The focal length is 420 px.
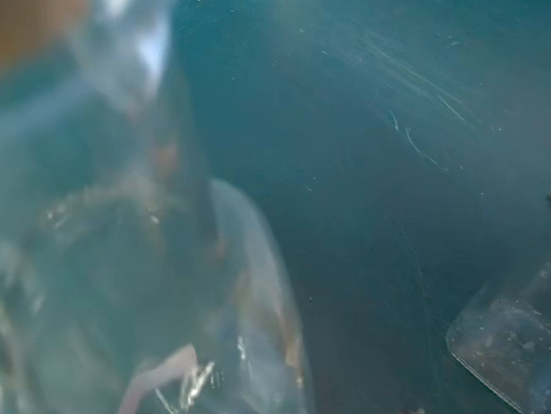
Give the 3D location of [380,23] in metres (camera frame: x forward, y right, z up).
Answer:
(0.450, 0.097, 0.170)

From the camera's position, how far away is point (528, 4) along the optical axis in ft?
1.549

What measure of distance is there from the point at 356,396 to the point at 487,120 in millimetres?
238

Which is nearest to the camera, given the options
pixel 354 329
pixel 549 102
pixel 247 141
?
pixel 354 329

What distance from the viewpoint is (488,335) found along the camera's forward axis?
262mm

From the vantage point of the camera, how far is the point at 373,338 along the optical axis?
0.274 m

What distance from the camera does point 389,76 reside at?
407 mm

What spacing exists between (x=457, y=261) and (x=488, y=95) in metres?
0.160

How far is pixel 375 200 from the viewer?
0.330 metres

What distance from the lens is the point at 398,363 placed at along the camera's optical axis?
0.877 ft

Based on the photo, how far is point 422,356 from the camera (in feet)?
0.891

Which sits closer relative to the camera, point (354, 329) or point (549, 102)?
point (354, 329)

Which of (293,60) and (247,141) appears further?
(293,60)

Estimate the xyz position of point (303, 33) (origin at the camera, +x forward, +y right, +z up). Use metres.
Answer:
(0.439, 0.023, 0.163)

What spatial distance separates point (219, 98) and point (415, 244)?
0.642ft

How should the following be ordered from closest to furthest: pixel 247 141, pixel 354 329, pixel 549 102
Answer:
pixel 354 329 → pixel 247 141 → pixel 549 102

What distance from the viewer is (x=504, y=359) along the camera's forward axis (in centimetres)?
25.6

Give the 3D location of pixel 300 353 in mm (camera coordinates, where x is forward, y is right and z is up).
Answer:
(264, 12, -81)

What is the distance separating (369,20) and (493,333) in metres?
0.308

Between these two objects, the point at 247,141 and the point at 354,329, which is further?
the point at 247,141

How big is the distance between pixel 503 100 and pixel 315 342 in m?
0.255

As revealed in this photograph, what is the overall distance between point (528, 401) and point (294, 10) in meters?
0.370

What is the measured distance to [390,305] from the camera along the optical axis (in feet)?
0.939
